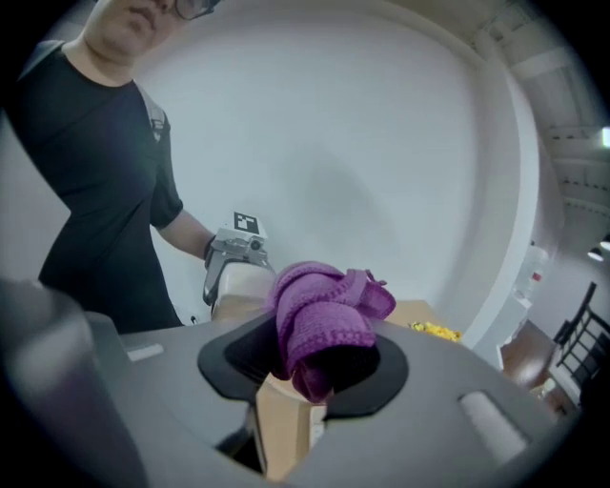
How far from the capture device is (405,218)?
63.3cm

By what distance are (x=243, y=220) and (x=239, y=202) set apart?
452mm

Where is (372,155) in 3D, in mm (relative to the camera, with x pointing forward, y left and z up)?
(561, -298, 384)

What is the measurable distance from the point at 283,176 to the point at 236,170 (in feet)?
0.76

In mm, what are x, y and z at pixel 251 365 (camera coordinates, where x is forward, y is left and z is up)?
(67, 33, -74)

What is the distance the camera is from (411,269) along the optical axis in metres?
0.71

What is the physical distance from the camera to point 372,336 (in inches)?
2.30

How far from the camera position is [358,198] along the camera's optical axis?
622 mm

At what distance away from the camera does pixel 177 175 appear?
2.004 ft

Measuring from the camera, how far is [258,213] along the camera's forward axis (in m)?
0.66

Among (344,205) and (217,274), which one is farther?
(344,205)

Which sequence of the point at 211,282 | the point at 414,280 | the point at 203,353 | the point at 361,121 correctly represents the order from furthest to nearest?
the point at 414,280 → the point at 361,121 → the point at 211,282 → the point at 203,353

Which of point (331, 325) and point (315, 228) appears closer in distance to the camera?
point (331, 325)

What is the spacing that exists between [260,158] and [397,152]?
64.0 cm

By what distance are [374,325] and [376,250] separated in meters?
0.69

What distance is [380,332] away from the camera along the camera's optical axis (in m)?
0.06

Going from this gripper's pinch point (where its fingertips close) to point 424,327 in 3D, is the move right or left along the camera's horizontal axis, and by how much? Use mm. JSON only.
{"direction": "right", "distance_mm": 432}

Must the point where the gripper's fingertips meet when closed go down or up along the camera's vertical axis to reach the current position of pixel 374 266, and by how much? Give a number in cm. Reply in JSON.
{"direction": "down", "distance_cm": 8.2}

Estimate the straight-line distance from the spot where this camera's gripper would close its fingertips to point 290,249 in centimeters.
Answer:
60.5

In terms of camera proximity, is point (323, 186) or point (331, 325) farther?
point (323, 186)

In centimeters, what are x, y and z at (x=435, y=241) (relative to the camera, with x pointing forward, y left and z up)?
(65.7, -73.2, -0.4)

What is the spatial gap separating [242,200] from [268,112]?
43.7 cm

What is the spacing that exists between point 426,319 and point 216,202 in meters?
1.27

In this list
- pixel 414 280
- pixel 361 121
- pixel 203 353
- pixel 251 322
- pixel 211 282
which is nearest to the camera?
pixel 203 353

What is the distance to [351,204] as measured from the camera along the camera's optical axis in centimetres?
63.1

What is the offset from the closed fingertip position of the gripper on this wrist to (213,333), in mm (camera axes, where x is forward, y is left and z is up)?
(-48, 41, 6)

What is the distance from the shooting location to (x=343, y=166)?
0.58 meters
